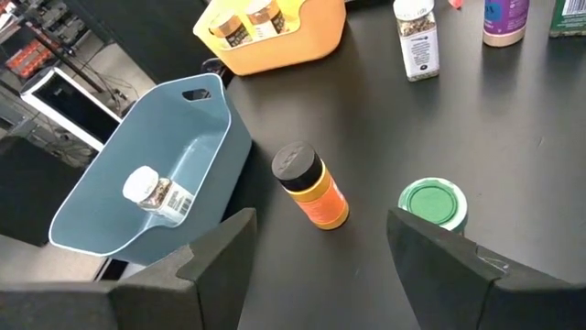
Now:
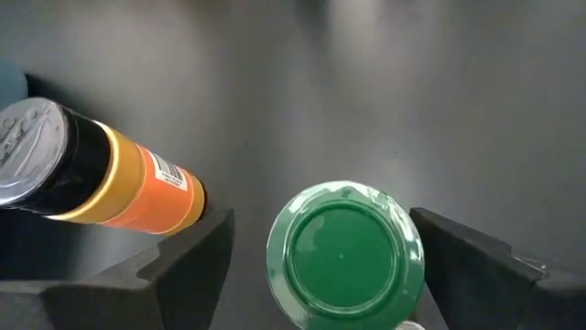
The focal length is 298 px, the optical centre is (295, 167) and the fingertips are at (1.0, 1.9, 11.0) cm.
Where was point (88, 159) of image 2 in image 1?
[312, 171]
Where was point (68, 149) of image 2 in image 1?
[313, 164]
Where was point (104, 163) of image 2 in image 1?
[318, 175]
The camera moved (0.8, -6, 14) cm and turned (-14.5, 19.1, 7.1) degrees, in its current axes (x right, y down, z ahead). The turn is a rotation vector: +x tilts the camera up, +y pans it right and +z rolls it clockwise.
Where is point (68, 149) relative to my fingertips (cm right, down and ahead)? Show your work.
In image 1: (313, 164)
Lens distortion: small
With the camera's turn undone = (313, 164) rotated by (14.5, -19.1, -7.1) degrees = (204, 89)
Parallax in x = 204 - 68 = 136 px
Pixels from centre = 204 - 295 = -91 px
Depth = (focal length * move right - pixels from centre * move ahead) / parallax = (298 * 0.8 - (-91) * 14) / 136 = (238.4 - (-1274)) / 136 = 1512.4 / 136 = 11.1 cm
Right of the camera = (x - centre x) * depth / focal length = (68 - 295) * 11.1 / 298 = -8.5 cm
Down from the camera = (y - centre y) * depth / focal length = (149 - 167) * 11.1 / 298 = -0.7 cm
Offset = (right, down, depth) - fingertips = (-8.5, -0.7, 11.1) - (1.0, 1.9, 11.0) = (-9.5, -2.6, 0.1) cm
Would closing now pinch that exact spot? no
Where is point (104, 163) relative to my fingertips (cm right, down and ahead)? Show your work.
In image 1: (318, 175)
Lens distortion: small
With the camera's turn undone = (318, 175) rotated by (14.5, -19.1, -7.1) degrees = (212, 100)
Parallax in x = 212 - 104 = 108 px
Pixels from centre = 212 - 295 = -83 px
Depth = (focal length * move right - pixels from centre * move ahead) / parallax = (298 * 0.8 - (-83) * 14) / 108 = (238.4 - (-1162)) / 108 = 1400.4 / 108 = 13.0 cm
Right of the camera = (x - centre x) * depth / focal length = (104 - 295) * 13.0 / 298 = -8.3 cm
Down from the camera = (y - centre y) * depth / focal length = (163 - 167) * 13.0 / 298 = -0.2 cm
Offset = (right, down, depth) - fingertips = (-8.3, -0.2, 13.0) - (1.0, 1.9, 11.0) = (-9.3, -2.1, 2.0) cm
Would closing now pinch that exact spot? no
